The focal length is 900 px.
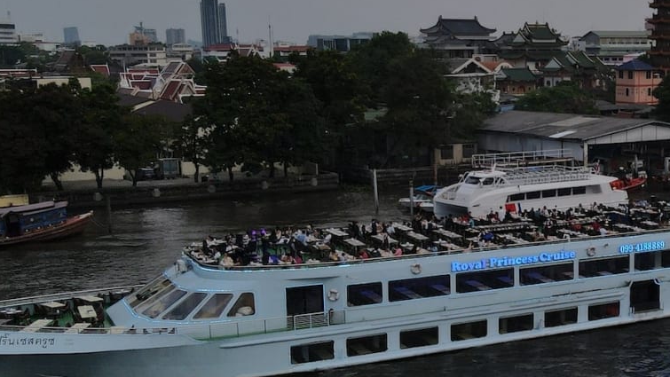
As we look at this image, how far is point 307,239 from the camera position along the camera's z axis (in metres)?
28.5

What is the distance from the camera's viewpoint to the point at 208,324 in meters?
24.1

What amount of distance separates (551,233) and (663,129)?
39.1 metres

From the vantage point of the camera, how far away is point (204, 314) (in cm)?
2422

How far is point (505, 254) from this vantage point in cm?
2682

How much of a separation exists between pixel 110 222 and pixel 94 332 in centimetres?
2726

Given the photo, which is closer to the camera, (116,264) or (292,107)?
(116,264)

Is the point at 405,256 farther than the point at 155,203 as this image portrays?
No

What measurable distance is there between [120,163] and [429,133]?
22565 millimetres

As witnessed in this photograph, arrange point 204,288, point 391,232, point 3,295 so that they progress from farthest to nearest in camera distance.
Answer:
1. point 3,295
2. point 391,232
3. point 204,288

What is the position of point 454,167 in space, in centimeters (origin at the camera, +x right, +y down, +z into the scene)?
(941, -168, 7018)

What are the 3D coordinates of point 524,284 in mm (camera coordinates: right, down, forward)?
(5855, 2957, 27290)

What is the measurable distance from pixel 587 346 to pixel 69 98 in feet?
128

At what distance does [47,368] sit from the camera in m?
24.1

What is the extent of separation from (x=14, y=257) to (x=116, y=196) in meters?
16.1

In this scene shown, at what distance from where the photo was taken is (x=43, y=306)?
2595 cm

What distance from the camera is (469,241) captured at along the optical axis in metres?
28.0

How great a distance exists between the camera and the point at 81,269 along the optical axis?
40.1m

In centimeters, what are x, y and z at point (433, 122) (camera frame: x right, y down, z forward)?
(745, -496, 6780)

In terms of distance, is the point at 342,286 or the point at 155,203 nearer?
the point at 342,286

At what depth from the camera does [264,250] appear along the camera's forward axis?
2697 cm

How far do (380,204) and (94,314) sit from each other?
33261 millimetres

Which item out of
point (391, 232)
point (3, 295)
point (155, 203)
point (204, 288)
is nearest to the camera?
point (204, 288)
